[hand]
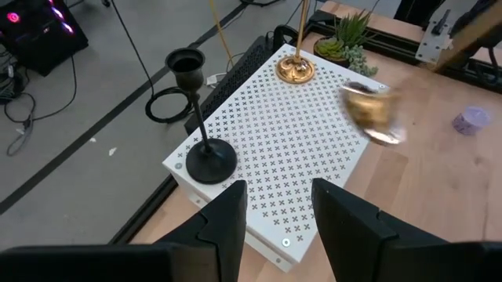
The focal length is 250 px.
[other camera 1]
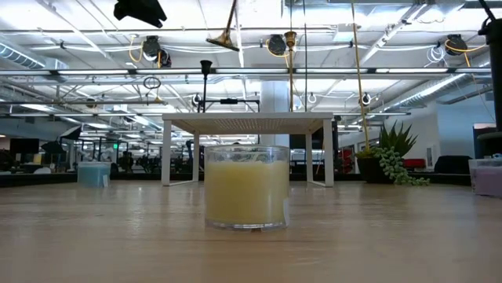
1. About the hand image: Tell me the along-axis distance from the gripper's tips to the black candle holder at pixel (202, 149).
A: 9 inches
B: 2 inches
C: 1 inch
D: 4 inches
A: 9 inches
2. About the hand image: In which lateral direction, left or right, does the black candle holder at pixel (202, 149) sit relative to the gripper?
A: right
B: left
B: left
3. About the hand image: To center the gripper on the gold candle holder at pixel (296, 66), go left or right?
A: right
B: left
A: right
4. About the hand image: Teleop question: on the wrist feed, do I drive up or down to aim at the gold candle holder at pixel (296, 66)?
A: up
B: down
A: up
